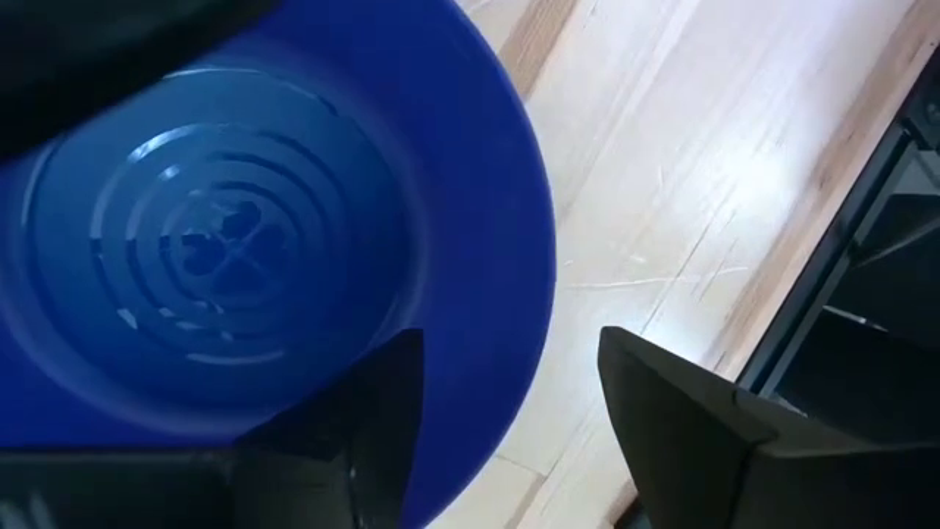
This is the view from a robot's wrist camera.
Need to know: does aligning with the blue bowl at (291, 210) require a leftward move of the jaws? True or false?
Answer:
true
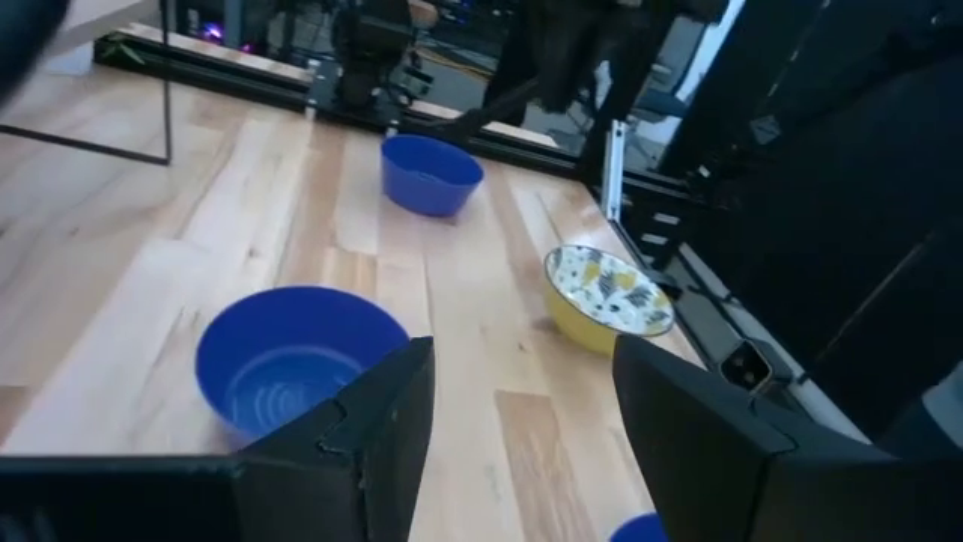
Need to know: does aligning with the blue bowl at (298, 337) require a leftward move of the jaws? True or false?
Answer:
true
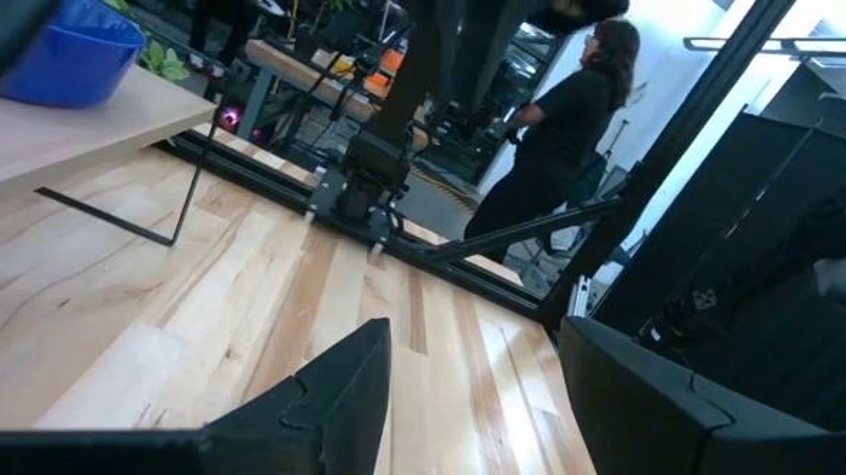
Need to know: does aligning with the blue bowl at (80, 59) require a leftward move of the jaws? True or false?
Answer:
true
